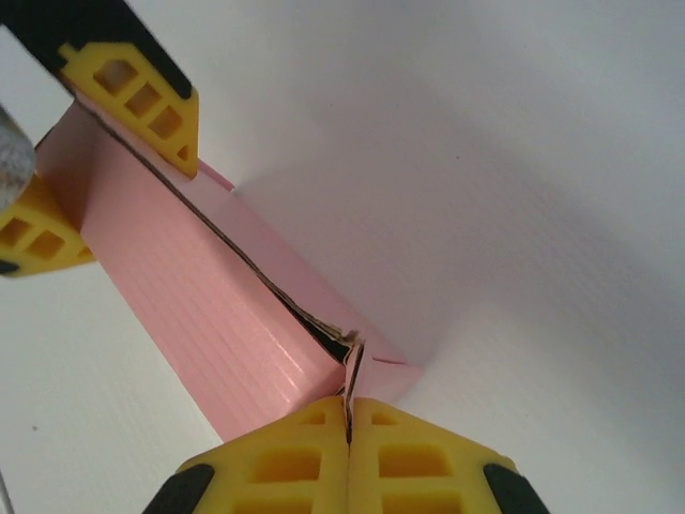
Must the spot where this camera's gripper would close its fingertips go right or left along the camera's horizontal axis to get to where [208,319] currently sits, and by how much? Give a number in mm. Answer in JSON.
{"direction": "left", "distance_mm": 38}

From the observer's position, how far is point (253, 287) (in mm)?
111

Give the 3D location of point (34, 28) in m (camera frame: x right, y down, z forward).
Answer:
(-0.078, -0.058, 0.105)

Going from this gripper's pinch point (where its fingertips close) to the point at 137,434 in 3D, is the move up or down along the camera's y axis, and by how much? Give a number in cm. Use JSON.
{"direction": "down", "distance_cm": 6.5}

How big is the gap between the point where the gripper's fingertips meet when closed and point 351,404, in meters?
0.010

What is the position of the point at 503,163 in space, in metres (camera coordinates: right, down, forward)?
(0.080, -0.047, 0.210)

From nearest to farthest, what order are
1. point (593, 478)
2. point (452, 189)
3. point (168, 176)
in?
point (168, 176) < point (593, 478) < point (452, 189)

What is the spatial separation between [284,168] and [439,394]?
151 millimetres

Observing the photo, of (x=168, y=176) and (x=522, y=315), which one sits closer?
(x=168, y=176)

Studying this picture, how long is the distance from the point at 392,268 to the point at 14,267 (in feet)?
0.511

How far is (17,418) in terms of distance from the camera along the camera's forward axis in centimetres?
26.3

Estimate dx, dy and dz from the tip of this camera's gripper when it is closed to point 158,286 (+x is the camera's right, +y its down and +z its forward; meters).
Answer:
(-0.055, -0.027, 0.029)

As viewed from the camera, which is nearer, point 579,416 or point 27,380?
point 579,416

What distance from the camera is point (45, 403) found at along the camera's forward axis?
0.259 meters

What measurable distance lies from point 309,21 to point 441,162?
133 millimetres

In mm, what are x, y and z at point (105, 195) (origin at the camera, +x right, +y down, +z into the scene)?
(-78, -20, 136)

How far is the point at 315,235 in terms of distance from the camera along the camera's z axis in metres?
0.233

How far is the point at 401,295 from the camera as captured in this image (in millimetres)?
211

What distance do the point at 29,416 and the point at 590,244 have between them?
0.336 metres

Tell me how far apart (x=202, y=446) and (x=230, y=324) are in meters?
0.146

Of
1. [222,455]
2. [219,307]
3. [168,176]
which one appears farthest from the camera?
[168,176]

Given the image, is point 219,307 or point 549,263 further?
point 549,263

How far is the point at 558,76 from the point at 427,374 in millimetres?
164

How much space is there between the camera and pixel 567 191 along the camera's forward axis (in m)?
0.198

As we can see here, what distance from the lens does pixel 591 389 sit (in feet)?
0.586

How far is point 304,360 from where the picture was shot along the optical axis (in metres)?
0.103

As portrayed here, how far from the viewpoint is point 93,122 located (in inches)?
5.42
